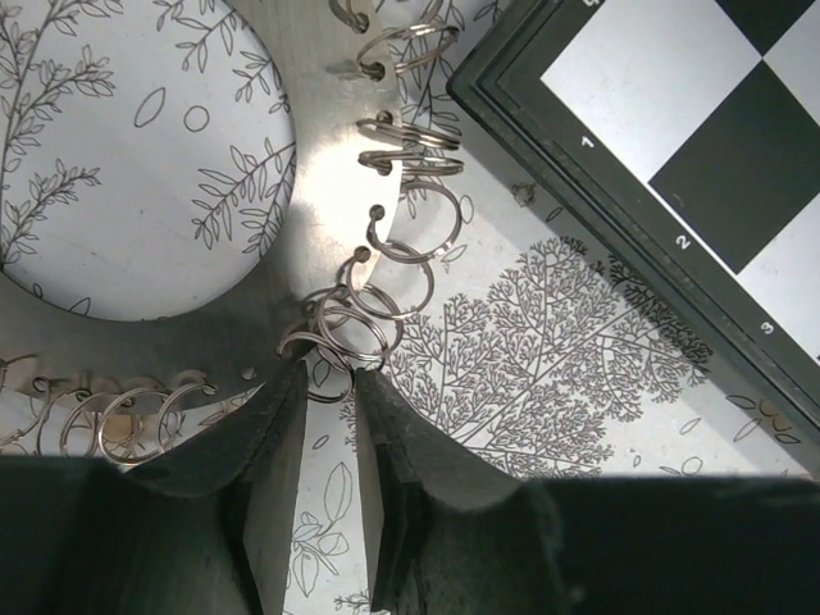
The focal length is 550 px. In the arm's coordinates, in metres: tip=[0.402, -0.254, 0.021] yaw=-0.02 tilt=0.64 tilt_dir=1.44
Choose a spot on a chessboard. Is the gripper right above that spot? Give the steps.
Chessboard: at (680, 109)
Spot straight below the gripper: (324, 373)
Error right in the picture ≈ 0.079 m
Error up in the picture ≈ 0.070 m
Picture right, in the arm's axes = (cos(yaw), sin(yaw)) = (cos(-0.02), sin(-0.02)) = (1.000, -0.020)
Picture up, in the arm's axes = (-sin(yaw), cos(yaw)) = (0.020, 1.000)
Move = error right × picture right + error up × picture up = 0.079 × (1.000, -0.020) + 0.070 × (0.020, 1.000) = (0.080, 0.068) m
New position = tip + move = (0.402, -0.254) + (0.080, 0.068) = (0.482, -0.186) m
Length of the move = √(0.080² + 0.068²) = 0.105 m
Lined up (within 0.02 m)? 0.105 ≥ 0.02, so no
